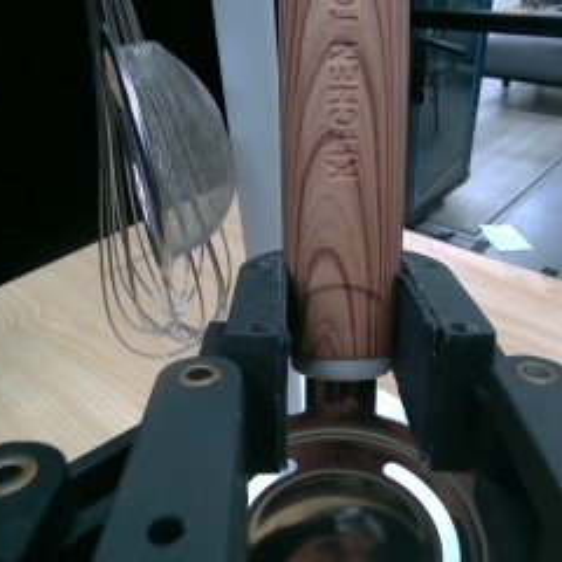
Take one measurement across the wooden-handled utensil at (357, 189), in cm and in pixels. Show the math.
True size ≈ 2.2 cm
Edge pixels: (282, 189), (403, 189)
Apparent size = 403 - 282 = 121 px
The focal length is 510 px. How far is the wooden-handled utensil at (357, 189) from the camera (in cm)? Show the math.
Distance = focal length × true size / apparent size = 510 × 2.2 / 121 = 9.3 cm
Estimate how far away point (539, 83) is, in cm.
286.2
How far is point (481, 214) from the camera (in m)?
2.02
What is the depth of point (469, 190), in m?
2.20
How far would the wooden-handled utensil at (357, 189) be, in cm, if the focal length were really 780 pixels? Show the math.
Distance = focal length × true size / apparent size = 780 × 2.2 / 121 = 14.2 cm
